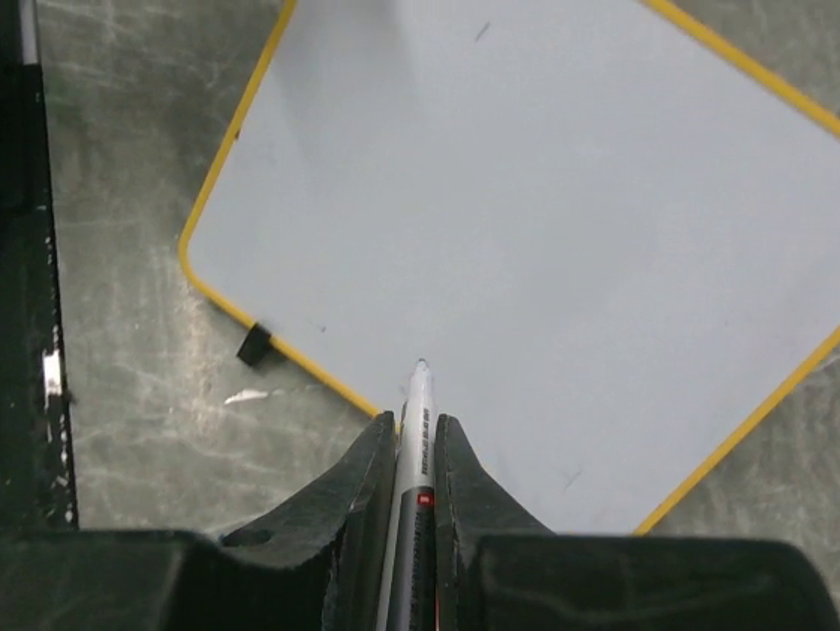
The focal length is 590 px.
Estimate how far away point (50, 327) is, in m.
0.40
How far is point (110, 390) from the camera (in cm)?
39.3
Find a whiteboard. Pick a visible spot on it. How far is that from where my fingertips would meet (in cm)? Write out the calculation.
Where the fingertips would meet: at (416, 429), depth ~ 14.9 cm
Whiteboard: at (553, 201), depth ~ 32.3 cm
Ahead = object depth - fingertip depth = 32.3 - 14.9 = 17.4 cm
Right of the fingertips ~ 6.9 cm
Down from the fingertips ~ -10.3 cm
Total distance = sqrt(ahead**2 + right**2 + down**2) = sqrt(17.4**2 + 6.9**2 + (-10.3)**2) = 21.4 cm
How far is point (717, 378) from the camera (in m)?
0.33
